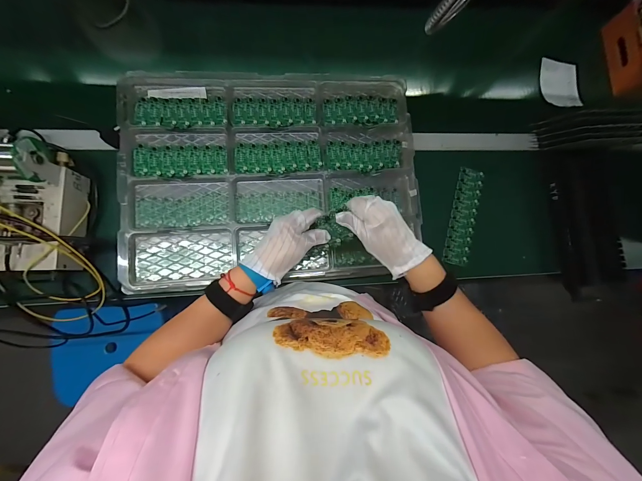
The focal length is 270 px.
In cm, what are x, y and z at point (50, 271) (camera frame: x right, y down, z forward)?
(-46.9, 5.4, 47.2)

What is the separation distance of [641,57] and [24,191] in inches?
53.86

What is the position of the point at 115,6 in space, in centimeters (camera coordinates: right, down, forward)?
(-50.6, -57.6, 67.0)

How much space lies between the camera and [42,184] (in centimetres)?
46.6

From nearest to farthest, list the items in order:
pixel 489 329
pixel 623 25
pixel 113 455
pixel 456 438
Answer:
pixel 113 455
pixel 456 438
pixel 489 329
pixel 623 25

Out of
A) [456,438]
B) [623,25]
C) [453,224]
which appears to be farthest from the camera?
[623,25]

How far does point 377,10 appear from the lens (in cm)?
69.7

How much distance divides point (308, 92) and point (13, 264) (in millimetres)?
595

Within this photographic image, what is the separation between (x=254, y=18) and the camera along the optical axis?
0.68 meters

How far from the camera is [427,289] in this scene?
1.118 ft

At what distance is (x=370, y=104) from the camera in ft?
1.86

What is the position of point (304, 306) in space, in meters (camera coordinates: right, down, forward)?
(-0.020, 0.083, 0.343)

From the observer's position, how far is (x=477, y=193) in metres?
0.63

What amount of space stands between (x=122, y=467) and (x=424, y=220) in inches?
29.01

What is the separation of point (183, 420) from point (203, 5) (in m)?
0.87

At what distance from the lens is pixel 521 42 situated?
0.86m

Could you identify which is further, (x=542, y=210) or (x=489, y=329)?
(x=542, y=210)

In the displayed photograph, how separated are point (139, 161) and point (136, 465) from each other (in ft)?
1.62

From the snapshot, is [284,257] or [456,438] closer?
[456,438]

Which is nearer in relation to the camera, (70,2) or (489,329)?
(489,329)

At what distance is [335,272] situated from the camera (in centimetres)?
51.7

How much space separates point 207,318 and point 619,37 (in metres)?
1.17

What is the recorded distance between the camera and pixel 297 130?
0.54 meters
